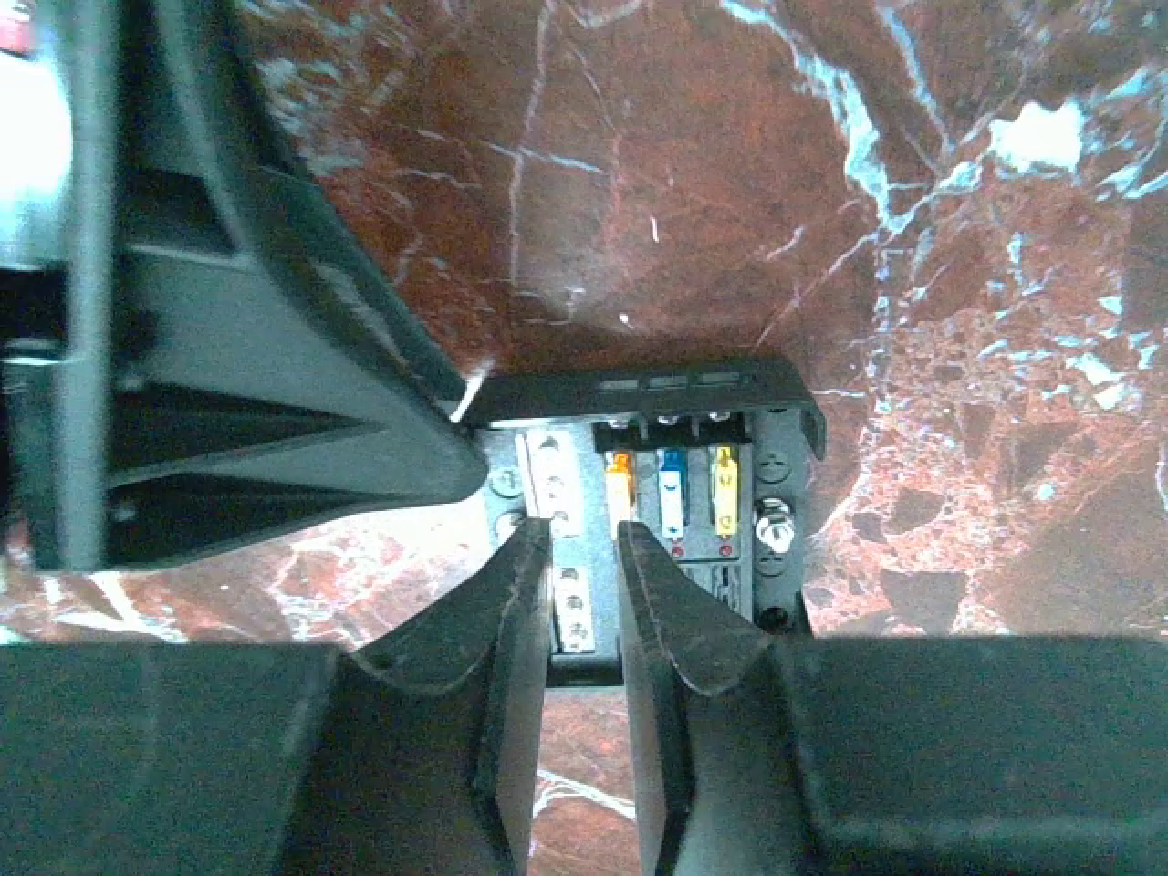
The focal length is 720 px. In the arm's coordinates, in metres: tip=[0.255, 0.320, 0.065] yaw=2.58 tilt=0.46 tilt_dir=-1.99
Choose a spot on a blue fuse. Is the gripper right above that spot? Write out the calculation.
Blue fuse: at (670, 475)
Where the gripper would land: (574, 467)
Gap right in the picture: about 0.023 m
Gap up in the picture: about -0.001 m
Picture right, in the arm's axes = (cos(yaw), sin(yaw)) = (cos(2.58), sin(2.58)) = (-0.846, 0.533)
Picture up, in the arm's axes = (-sin(yaw), cos(yaw)) = (-0.533, -0.846)
Move = gap right * picture right + gap up * picture up = 0.023 * (-0.846, 0.533) + (-0.001) * (-0.533, -0.846) = (-0.019, 0.013) m
Goal = tip + move = (0.255, 0.320) + (-0.019, 0.013) = (0.236, 0.333) m
Distance to move = sqrt((-0.019)^2 + 0.013^2) = 0.023 m
Lined up (within 0.02 m)? 0.023 >= 0.02, so no
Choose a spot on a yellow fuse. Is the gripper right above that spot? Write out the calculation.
Yellow fuse: at (723, 455)
Where the gripper would land: (574, 467)
Gap right in the picture: about 0.036 m
Gap up in the picture: about 0.005 m
Picture right, in the arm's axes = (cos(yaw), sin(yaw)) = (cos(2.58), sin(2.58)) = (-0.846, 0.533)
Picture up, in the arm's axes = (-sin(yaw), cos(yaw)) = (-0.533, -0.846)
Move = gap right * picture right + gap up * picture up = 0.036 * (-0.846, 0.533) + 0.005 * (-0.533, -0.846) = (-0.033, 0.015) m
Goal = tip + move = (0.255, 0.320) + (-0.033, 0.015) = (0.222, 0.335) m
Distance to move = sqrt((-0.033)^2 + 0.015^2) = 0.036 m
Lined up (within 0.02 m)? 0.036 >= 0.02, so no
